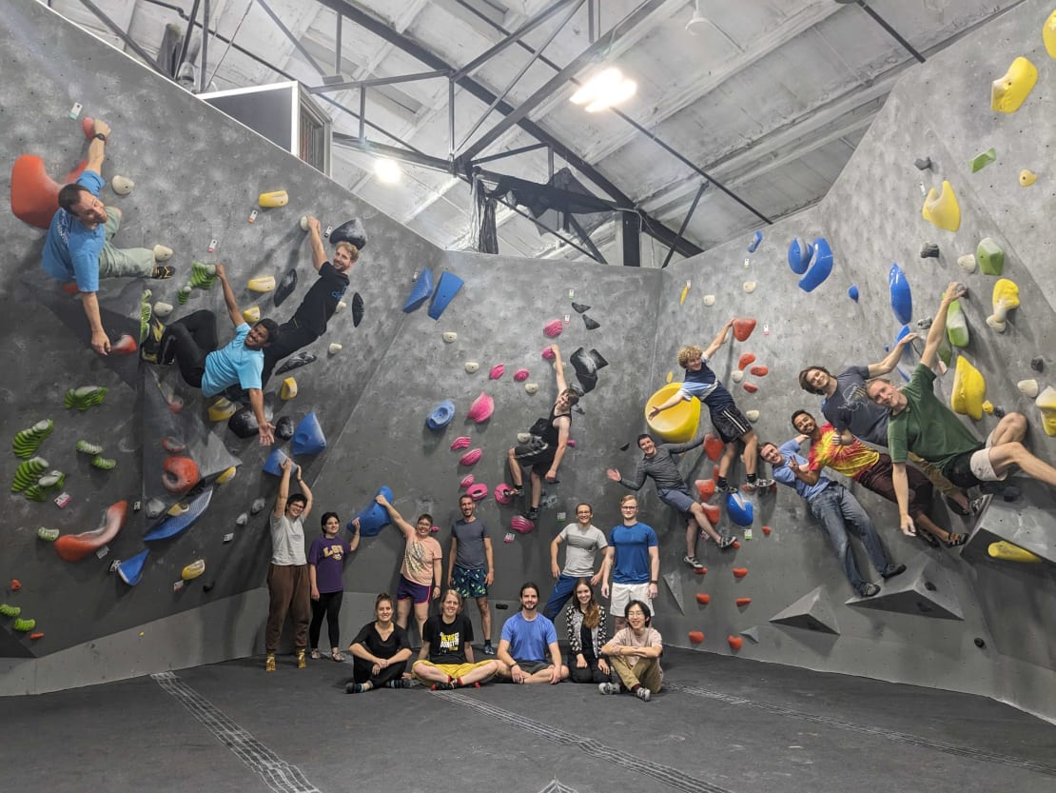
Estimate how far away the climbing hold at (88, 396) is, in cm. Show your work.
Endpoints: (64, 400), (105, 396)
True size ≈ 20.2 cm
Apparent size = √((105 - 64)² + (400 - 396)²) = 41 px
Focal length ≈ 810 px
Depth = focal length × true size / apparent size = 810 × 20.2 / 41 = 399.1 cm
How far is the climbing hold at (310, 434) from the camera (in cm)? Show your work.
Endpoints: (310, 412), (310, 455)
True size ≈ 30.7 cm
Apparent size = 455 - 412 = 43 px
Depth = focal length × true size / apparent size = 810 × 30.7 / 43 = 578.3 cm
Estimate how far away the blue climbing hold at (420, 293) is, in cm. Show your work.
Endpoints: (428, 268), (407, 313)
True size ≈ 36.5 cm
Apparent size = √((428 - 407)² + (313 - 268)²) = 50 px
Depth = focal length × true size / apparent size = 810 × 36.5 / 50 = 591.3 cm
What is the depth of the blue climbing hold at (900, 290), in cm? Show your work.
Endpoints: (897, 263), (902, 324)
True size ≈ 33.6 cm
Apparent size = √((902 - 897)² + (324 - 263)²) = 61 px
Depth = focal length × true size / apparent size = 810 × 33.6 / 61 = 446.2 cm
